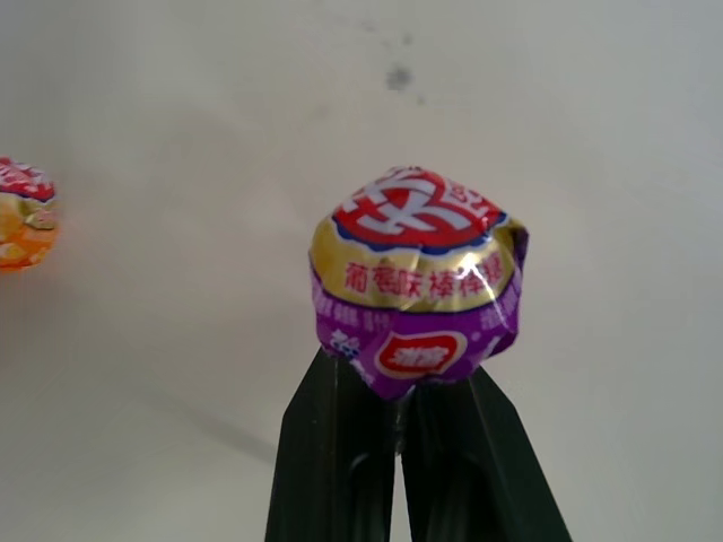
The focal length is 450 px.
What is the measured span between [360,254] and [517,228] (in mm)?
25

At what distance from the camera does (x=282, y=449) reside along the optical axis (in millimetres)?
64

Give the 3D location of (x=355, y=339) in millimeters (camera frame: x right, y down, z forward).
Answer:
(0, 9, 61)

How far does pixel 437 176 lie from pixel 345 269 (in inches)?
0.90

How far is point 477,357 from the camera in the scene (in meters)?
0.06

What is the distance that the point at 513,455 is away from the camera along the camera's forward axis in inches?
2.48

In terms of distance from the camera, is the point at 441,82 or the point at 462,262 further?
the point at 441,82

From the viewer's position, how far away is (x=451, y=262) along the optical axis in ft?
0.19

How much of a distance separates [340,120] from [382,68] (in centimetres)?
2.3

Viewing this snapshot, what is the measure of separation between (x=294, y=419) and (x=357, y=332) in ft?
0.06

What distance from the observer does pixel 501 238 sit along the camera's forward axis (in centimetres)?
6.3

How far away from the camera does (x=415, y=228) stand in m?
0.06

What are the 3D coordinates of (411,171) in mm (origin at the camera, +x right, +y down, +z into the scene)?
(9, -16, 72)

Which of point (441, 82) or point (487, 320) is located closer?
point (487, 320)

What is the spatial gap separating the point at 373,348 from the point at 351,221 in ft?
0.06

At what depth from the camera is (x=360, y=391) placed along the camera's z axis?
0.07m

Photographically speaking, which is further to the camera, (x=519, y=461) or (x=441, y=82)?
(x=441, y=82)

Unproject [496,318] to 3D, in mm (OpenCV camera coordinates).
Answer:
(19, 7, 60)

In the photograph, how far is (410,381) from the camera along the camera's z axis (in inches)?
2.47

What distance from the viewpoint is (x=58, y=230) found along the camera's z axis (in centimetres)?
13.2
